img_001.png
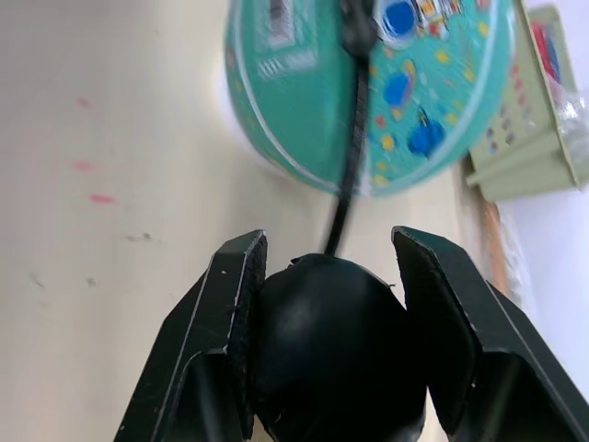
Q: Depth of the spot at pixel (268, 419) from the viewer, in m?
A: About 0.070 m
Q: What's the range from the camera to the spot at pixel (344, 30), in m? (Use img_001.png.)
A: About 0.152 m
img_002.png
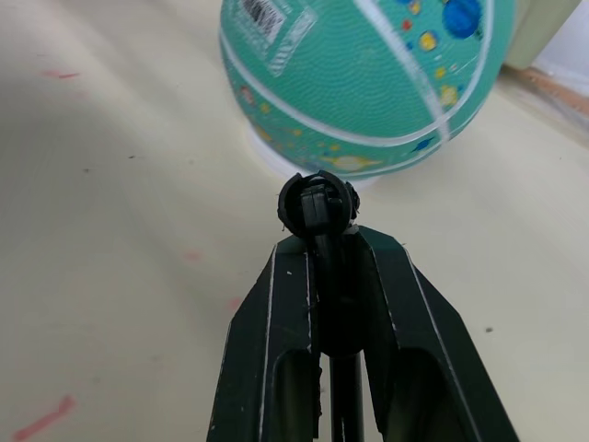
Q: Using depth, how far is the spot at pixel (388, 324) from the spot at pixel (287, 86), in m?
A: About 0.143 m
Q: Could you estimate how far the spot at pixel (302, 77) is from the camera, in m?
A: About 0.171 m
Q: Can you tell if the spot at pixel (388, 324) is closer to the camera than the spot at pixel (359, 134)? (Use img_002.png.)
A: Yes
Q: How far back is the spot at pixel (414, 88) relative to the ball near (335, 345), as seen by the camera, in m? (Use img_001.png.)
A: About 0.097 m
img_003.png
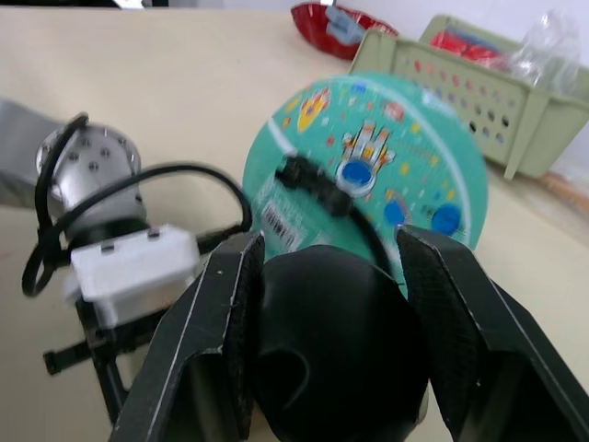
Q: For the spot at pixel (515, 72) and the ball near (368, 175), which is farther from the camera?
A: The spot at pixel (515, 72)
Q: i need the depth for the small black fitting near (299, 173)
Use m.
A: About 0.190 m
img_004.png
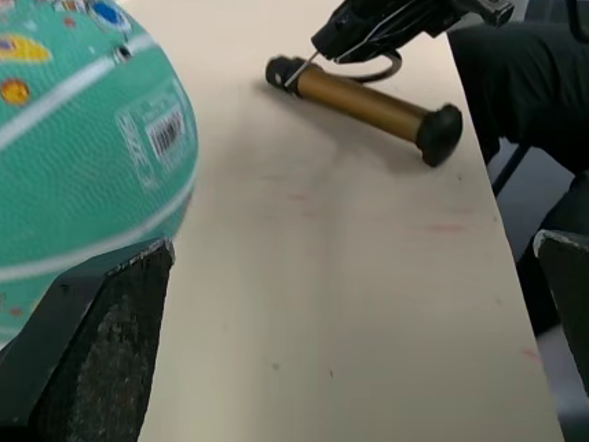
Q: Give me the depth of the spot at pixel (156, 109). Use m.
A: About 0.211 m
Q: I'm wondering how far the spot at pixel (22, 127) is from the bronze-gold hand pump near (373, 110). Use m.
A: About 0.285 m
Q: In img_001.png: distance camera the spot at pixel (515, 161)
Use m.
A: About 0.432 m
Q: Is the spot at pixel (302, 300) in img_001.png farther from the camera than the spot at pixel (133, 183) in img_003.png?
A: No
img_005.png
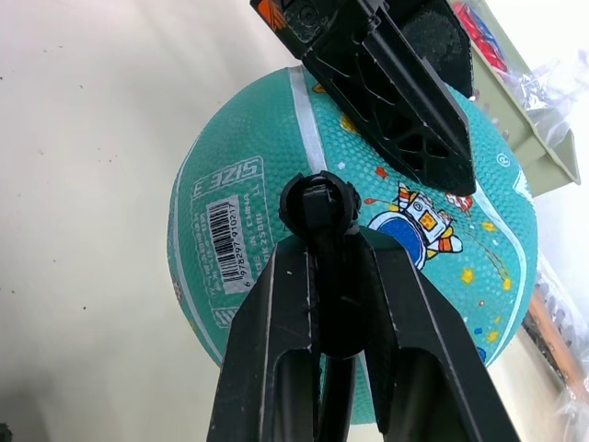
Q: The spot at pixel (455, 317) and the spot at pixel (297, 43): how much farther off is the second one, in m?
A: About 0.036 m
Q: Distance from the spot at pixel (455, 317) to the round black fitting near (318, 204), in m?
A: About 0.039 m
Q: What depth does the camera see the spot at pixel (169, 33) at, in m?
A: About 0.291 m
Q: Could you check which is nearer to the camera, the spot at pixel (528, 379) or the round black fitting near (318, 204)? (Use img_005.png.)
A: The round black fitting near (318, 204)
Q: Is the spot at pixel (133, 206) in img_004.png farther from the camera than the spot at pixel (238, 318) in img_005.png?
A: Yes
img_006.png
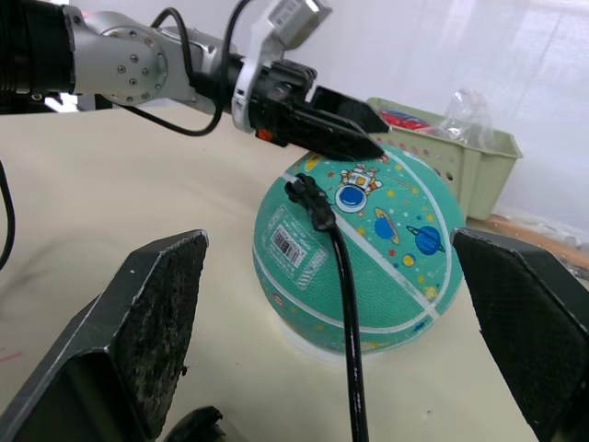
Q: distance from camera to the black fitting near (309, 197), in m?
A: About 0.226 m
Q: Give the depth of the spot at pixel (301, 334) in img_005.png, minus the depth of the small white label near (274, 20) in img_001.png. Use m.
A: -0.097 m
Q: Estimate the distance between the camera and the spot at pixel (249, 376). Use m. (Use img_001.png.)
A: About 0.070 m
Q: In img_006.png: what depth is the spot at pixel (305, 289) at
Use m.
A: About 0.233 m
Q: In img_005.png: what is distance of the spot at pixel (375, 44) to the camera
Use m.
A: About 0.094 m
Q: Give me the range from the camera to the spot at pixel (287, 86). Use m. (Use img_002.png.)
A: About 0.176 m
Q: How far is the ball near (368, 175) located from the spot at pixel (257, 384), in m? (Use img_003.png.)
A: About 0.146 m
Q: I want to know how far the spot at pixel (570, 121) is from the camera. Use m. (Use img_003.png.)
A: About 0.407 m
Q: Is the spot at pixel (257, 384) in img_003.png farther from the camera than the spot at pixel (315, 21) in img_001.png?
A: No
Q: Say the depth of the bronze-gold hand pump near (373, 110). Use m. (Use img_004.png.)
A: About 0.411 m
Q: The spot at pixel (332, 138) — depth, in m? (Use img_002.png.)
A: About 0.189 m
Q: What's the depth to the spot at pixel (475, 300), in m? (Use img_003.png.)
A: About 0.062 m
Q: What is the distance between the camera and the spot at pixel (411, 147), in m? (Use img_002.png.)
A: About 0.198 m
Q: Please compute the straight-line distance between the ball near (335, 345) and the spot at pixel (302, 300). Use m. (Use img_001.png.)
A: About 0.011 m
